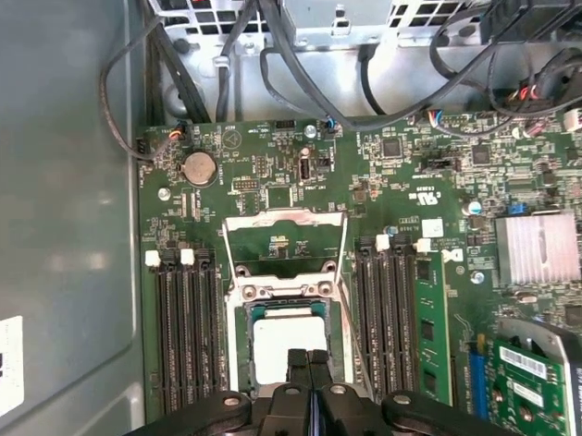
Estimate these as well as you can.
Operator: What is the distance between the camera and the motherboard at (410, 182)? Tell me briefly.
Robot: About 236 millimeters.
